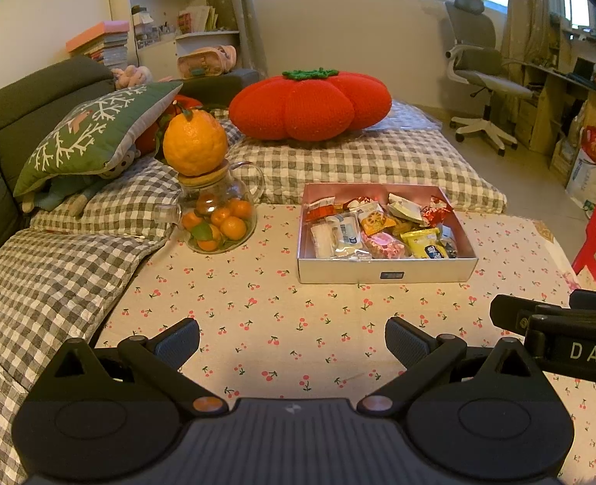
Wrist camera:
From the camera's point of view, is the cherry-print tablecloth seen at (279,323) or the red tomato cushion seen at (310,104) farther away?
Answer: red tomato cushion
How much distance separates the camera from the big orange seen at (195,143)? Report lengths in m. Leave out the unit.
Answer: 0.357
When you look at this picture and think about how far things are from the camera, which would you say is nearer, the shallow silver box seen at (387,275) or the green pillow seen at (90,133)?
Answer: shallow silver box
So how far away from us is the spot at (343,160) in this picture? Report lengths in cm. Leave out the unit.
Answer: 53.4
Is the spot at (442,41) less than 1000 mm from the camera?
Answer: No
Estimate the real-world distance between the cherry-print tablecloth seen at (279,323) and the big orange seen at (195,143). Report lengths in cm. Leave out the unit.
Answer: 26.3
